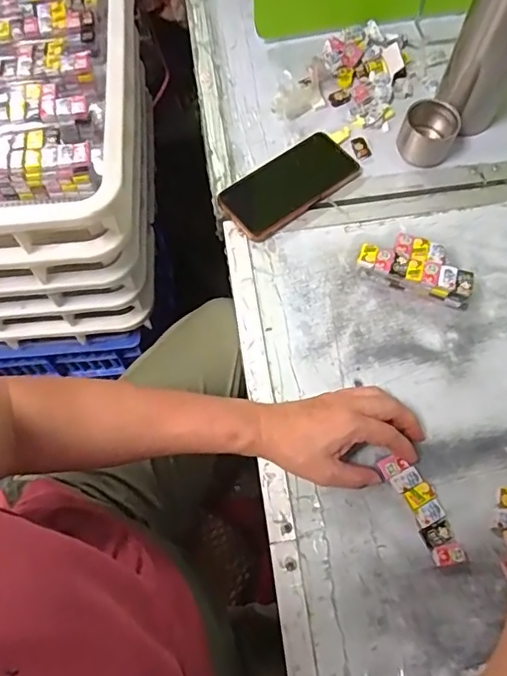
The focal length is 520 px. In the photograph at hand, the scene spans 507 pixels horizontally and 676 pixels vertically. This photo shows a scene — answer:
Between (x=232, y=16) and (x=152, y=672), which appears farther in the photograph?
(x=232, y=16)

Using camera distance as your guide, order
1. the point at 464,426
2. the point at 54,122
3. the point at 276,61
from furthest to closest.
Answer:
the point at 276,61 → the point at 54,122 → the point at 464,426

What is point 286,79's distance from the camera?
2.124 feet

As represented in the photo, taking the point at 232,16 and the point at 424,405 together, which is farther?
the point at 232,16

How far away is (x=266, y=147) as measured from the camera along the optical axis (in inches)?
25.46

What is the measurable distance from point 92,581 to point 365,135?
577 millimetres

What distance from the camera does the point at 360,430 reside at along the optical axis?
0.46m

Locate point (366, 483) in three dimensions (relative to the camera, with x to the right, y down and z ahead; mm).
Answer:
(105, 135, 483)

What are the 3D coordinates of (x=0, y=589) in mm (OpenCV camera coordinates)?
(-121, 120, 248)

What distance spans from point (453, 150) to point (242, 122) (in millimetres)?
266

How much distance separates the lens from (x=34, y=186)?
1.856 feet

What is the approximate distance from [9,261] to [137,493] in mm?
292

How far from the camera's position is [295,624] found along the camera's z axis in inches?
17.74

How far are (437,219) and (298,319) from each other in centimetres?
20.8

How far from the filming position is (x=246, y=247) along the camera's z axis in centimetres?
60.0

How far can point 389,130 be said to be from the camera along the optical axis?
65.1 centimetres

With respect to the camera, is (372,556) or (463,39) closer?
(372,556)

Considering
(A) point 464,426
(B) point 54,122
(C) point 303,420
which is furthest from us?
(B) point 54,122

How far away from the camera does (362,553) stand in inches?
18.57

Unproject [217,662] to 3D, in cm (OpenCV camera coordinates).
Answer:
(-3.2, 28.3, 45.4)

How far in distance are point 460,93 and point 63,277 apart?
524mm

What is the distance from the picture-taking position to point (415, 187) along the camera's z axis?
62.4cm

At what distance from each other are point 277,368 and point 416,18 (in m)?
0.54
